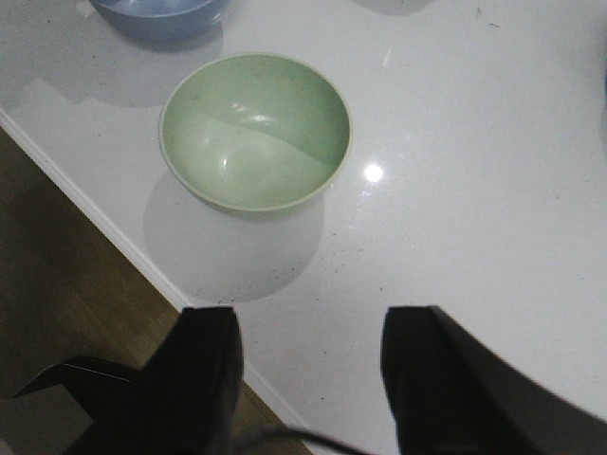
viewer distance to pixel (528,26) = 47 cm
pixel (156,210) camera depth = 36 cm
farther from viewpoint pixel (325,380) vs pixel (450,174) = Pixel (450,174)
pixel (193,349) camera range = 9 cm
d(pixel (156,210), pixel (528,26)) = 40 cm
